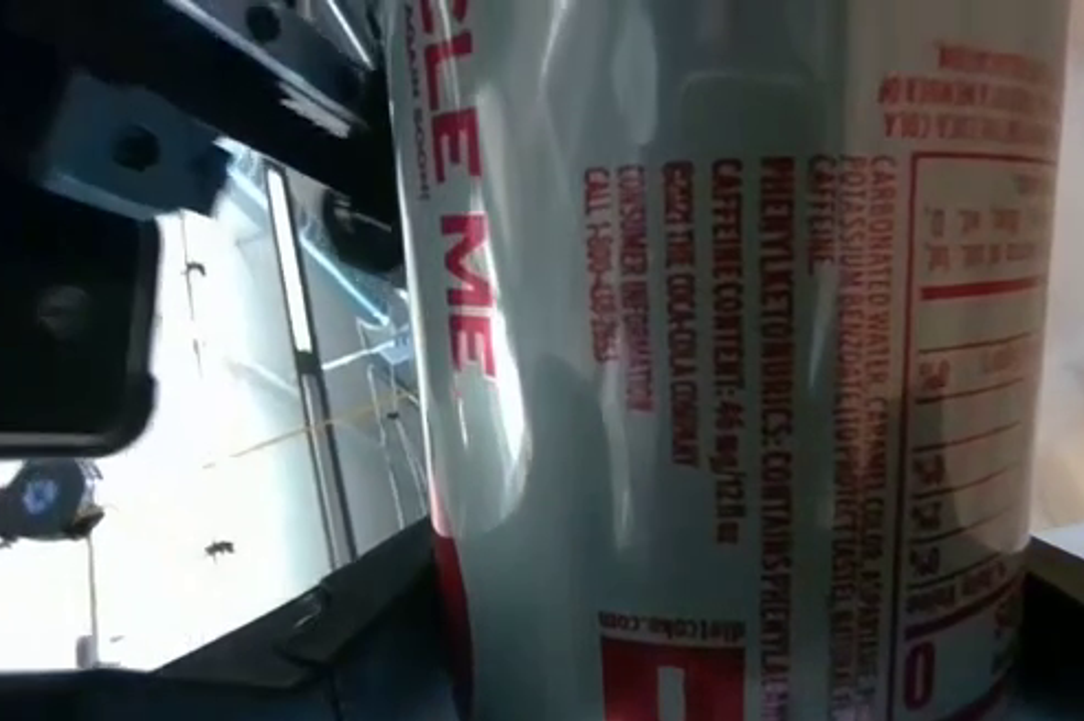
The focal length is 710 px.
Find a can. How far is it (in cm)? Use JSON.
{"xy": [728, 187], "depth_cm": 5.7}
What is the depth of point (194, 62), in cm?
10.9
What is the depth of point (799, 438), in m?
0.061
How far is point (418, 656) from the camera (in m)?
0.075
